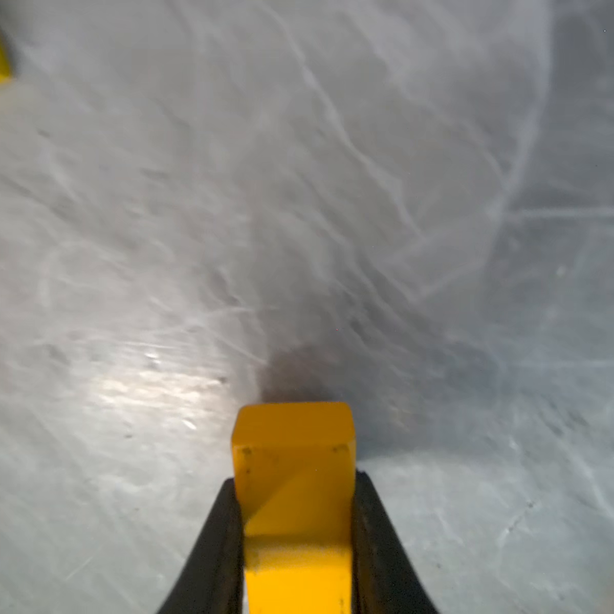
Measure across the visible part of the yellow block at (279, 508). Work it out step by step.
Actual span ≈ 2.7 cm
Edges: (241, 508), (351, 508)
Span in pixels = 351 - 241 = 110 px
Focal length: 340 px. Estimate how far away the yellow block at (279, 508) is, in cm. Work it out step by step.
Depth = focal length * actual span / span in pixels = 340 * 2.7 / 110 = 8.3 cm
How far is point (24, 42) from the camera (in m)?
0.075
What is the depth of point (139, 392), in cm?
10.0
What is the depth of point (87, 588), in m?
0.122
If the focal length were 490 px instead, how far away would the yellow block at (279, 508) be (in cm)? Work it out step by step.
Depth = focal length * actual span / span in pixels = 490 * 2.7 / 110 = 12.0 cm
